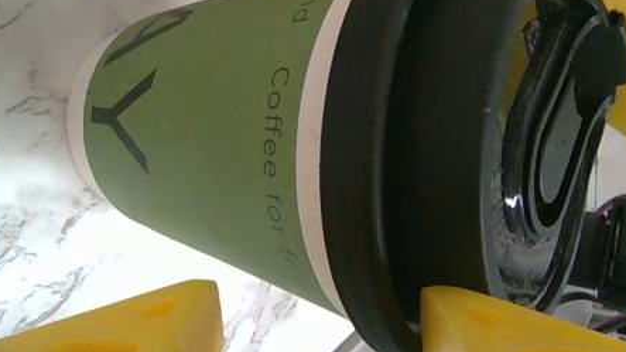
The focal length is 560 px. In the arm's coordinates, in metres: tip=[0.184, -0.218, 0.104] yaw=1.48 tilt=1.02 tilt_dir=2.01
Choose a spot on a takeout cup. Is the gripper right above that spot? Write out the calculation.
Takeout cup: at (223, 156)
Going straight down, the gripper lands at: (324, 310)
Error right in the image ≈ -0.003 m
Error up in the image ≈ 0.025 m
Image right, in the arm's axes = (cos(yaw), sin(yaw)) = (cos(1.48), sin(1.48)) = (0.091, 0.996)
Image up, in the arm's axes = (-sin(yaw), cos(yaw)) = (-0.996, 0.091)
Move = error right * image right + error up * image up = -0.003 * (0.091, 0.996) + 0.025 * (-0.996, 0.091) = (-0.025, -0.001) m
Goal = tip + move = (0.184, -0.218) + (-0.025, -0.001) = (0.159, -0.219) m
Distance to move = sqrt((-0.025)^2 + (-0.001)^2) = 0.025 m
Lined up (within 0.02 m)? 0.025 >= 0.02, so no
